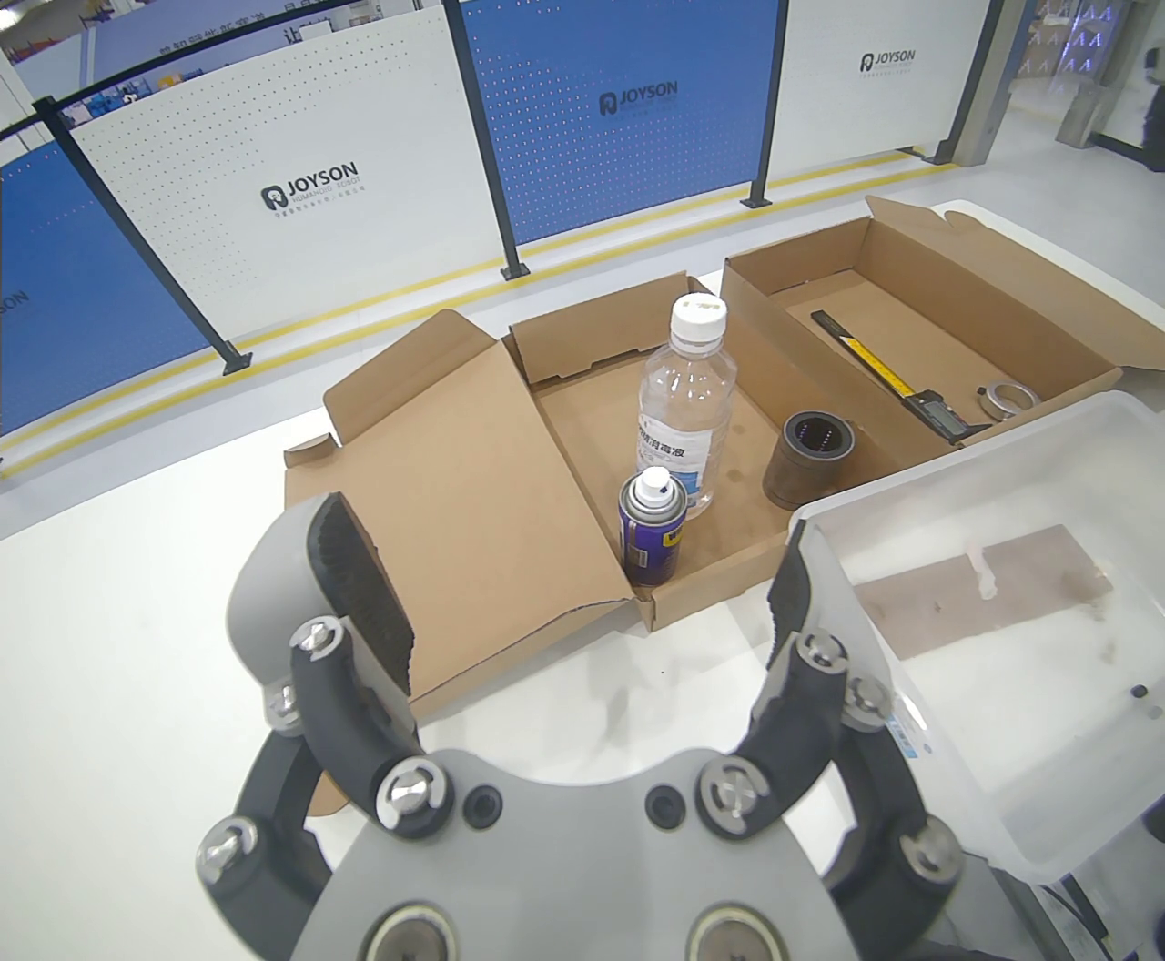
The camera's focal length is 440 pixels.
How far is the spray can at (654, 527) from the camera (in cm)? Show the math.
Actual size ≈ 4.0 cm
Endpoints: (620, 527), (683, 527)
Size in pixels = 683 − 620 = 63 px
Distance from the camera = focal length × actual size ÷ size in pixels = 440 × 4.0 ÷ 63 = 27.9 cm
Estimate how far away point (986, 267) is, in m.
0.441
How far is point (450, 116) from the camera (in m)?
1.729
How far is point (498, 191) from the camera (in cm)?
199.8
